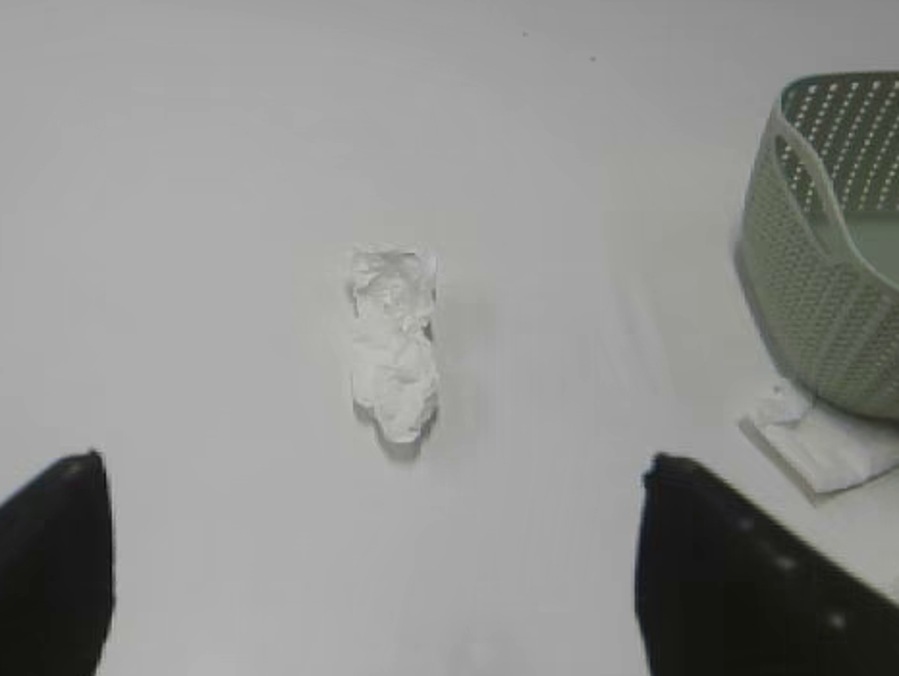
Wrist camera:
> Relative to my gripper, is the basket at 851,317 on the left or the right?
right
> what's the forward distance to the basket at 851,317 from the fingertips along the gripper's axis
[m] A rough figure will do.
0.26
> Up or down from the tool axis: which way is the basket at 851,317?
down
